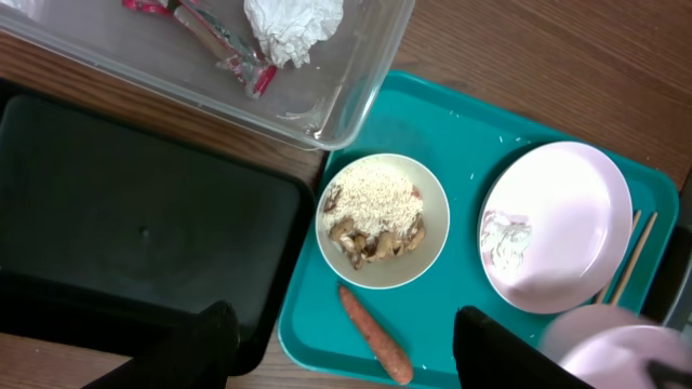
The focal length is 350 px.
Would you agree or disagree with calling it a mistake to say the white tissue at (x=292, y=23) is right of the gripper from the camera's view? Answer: agree
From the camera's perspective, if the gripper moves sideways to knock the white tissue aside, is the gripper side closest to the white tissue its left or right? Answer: left
